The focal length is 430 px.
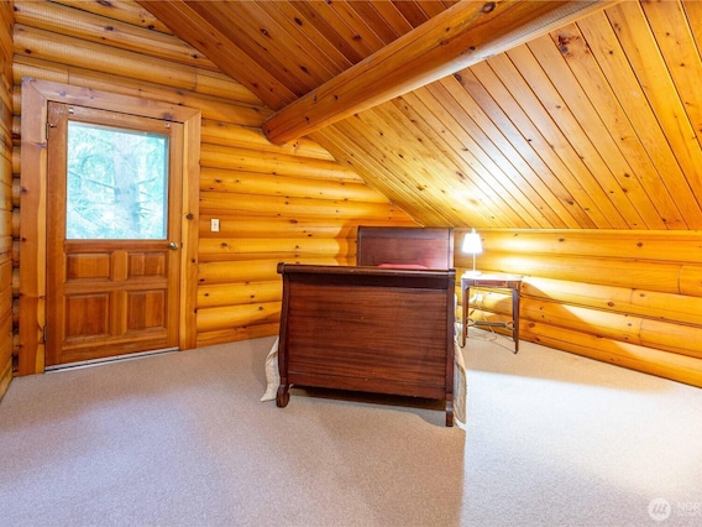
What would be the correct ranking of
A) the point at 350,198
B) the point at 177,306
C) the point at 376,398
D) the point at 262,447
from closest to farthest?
the point at 262,447
the point at 376,398
the point at 177,306
the point at 350,198

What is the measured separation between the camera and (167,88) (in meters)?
3.64

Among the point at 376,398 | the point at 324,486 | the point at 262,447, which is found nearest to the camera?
the point at 324,486

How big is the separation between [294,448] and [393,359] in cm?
73

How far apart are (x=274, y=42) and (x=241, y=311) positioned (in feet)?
7.76

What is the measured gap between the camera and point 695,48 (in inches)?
73.7

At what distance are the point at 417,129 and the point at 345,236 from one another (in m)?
1.69

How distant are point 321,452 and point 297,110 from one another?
2.70 metres

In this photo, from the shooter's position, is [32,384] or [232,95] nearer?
[32,384]

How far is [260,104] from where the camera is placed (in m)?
4.12

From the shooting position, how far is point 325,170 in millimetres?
4606

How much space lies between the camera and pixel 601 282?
3636 mm

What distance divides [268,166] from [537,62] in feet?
8.70

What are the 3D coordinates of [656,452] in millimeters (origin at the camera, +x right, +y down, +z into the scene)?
(1539, 948, 2094)

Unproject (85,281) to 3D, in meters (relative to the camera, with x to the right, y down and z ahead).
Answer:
(-2.04, 0.14, 3.37)

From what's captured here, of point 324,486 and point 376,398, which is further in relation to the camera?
point 376,398

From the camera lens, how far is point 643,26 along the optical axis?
1.89 meters

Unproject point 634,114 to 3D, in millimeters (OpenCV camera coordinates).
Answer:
(1584, -832, 2328)

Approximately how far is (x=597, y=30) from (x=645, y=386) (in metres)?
2.43

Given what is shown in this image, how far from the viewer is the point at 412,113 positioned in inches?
129

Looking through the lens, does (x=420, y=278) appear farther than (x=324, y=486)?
Yes

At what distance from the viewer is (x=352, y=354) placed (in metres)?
2.55

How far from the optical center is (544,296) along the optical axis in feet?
13.4
